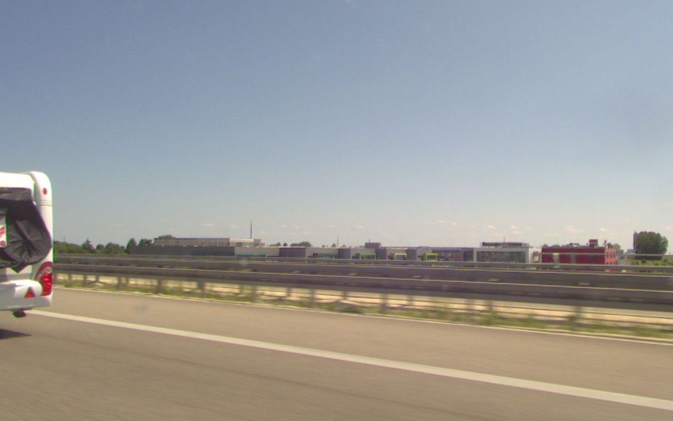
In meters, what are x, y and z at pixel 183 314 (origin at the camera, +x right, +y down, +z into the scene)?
(-3.00, 2.01, 11.13)

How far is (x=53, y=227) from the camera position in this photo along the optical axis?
7743mm

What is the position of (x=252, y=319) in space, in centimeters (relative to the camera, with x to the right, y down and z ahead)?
(-154, 197, 1026)

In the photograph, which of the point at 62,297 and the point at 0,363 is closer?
the point at 0,363

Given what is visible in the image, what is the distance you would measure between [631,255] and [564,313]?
35.8 ft

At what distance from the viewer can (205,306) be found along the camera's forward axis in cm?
1248

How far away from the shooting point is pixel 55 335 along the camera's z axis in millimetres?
8972

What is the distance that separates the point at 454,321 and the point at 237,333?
4294 mm

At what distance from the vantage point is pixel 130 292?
16171 mm

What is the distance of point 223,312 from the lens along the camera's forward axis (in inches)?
449

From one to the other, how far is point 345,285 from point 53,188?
5754 millimetres

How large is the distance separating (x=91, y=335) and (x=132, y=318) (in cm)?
191

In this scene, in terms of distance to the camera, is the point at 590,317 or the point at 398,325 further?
the point at 590,317

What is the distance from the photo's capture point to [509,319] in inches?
389

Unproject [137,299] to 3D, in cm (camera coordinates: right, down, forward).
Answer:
(-490, 215, 1410)

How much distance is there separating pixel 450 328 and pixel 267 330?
3047mm

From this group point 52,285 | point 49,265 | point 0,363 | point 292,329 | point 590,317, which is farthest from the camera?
point 590,317

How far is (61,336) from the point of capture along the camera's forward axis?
28.3ft

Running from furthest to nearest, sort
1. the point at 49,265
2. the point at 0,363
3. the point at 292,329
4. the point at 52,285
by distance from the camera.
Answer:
the point at 292,329 → the point at 52,285 → the point at 49,265 → the point at 0,363

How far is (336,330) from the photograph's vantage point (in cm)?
875

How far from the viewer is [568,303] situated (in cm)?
838

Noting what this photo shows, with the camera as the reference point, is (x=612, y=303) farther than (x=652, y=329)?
No

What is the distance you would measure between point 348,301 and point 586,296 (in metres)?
6.95
